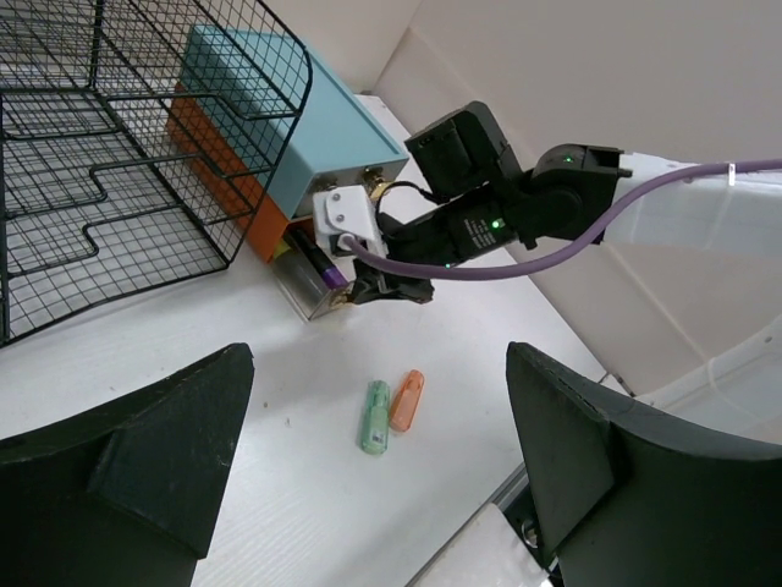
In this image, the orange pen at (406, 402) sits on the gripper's right.
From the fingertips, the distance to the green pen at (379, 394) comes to 388 mm.
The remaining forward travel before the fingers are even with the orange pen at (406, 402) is 167 mm.
